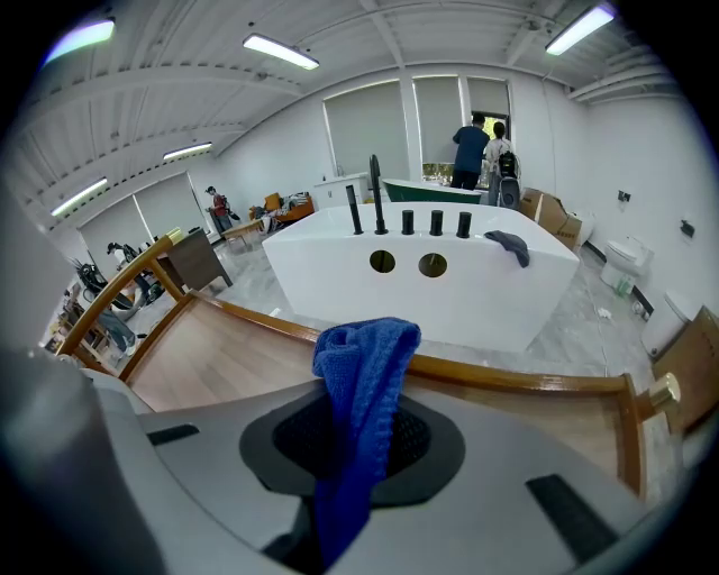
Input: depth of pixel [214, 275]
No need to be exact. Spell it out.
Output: one hundred fifty-seven centimetres
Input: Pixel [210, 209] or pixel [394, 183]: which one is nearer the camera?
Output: pixel [394, 183]
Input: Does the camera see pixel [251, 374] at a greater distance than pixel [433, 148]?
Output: no
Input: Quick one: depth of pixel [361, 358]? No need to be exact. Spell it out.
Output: eight centimetres
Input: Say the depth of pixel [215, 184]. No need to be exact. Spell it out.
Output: three hundred eighty-five centimetres
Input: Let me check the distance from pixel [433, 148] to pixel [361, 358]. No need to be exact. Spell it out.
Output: three hundred eighty-two centimetres
